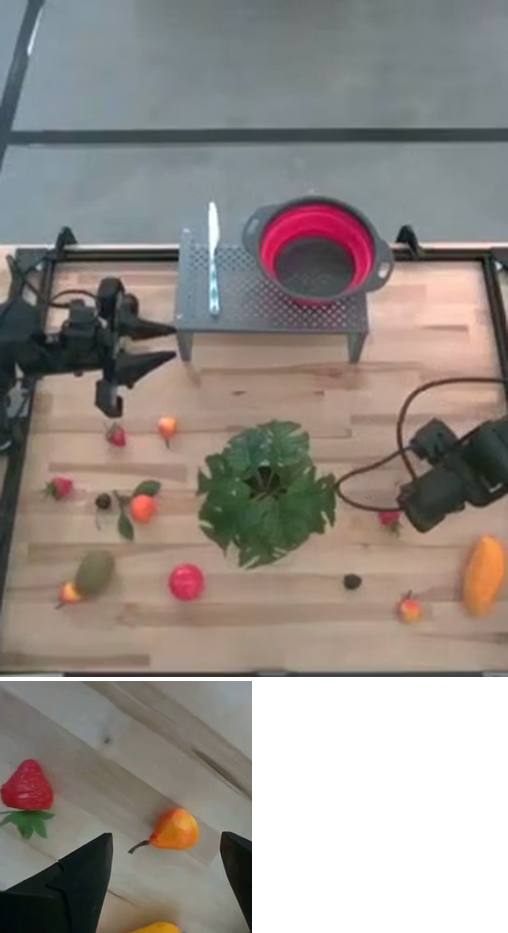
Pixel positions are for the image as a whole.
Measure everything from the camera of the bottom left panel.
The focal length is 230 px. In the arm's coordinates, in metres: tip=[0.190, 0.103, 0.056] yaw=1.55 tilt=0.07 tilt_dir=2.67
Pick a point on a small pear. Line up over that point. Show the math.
Small pear: at (173, 829)
Where the gripper would land: (162, 803)
Offset right in the image ≈ 0.005 m
Offset up in the image ≈ -0.010 m
Image right, in the arm's axes = (cos(yaw), sin(yaw)) = (cos(1.55), sin(1.55)) = (0.021, 1.000)
Image up, in the arm's axes = (-sin(yaw), cos(yaw)) = (-1.000, 0.021)
Move = offset right × image right + offset up × image up = 0.005 × (0.021, 1.000) + (-0.010) × (-1.000, 0.021) = (0.010, 0.005) m
Target = tip + move = (0.190, 0.103) + (0.010, 0.005) = (0.200, 0.108) m
Distance to move = √(0.010² + 0.005²) = 0.011 m
Lined up already (within 0.02 m)? 0.011 < 0.02, so yes
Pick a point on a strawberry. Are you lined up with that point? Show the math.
Strawberry: at (28, 786)
Where the gripper would land: (162, 803)
Offset right in the image ≈ -0.087 m
Offset up in the image ≈ 0.019 m
Image right, in the arm's axes = (cos(yaw), sin(yaw)) = (cos(1.55), sin(1.55)) = (0.021, 1.000)
Image up, in the arm's axes = (-sin(yaw), cos(yaw)) = (-1.000, 0.021)
Move = offset right × image right + offset up × image up = -0.087 × (0.021, 1.000) + 0.019 × (-1.000, 0.021) = (-0.021, -0.087) m
Target = tip + move = (0.190, 0.103) + (-0.021, -0.087) = (0.169, 0.016) m
Distance to move = √((-0.021)² + (-0.087)²) = 0.089 m
Lined up (within 0.02 m)? 0.089 ≥ 0.02, so no
